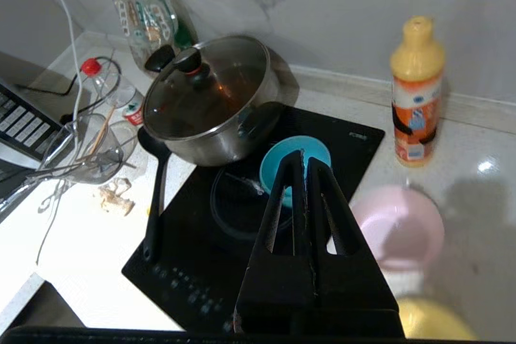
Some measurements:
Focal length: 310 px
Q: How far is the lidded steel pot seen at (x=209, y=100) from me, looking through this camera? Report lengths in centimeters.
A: 57.4 cm.
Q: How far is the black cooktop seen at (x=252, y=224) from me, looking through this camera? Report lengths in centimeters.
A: 50.9 cm.
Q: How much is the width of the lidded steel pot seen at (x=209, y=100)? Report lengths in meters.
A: Best guess: 0.239 m.
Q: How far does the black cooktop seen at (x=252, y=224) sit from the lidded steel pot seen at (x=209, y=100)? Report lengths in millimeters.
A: Straight line: 244 mm.
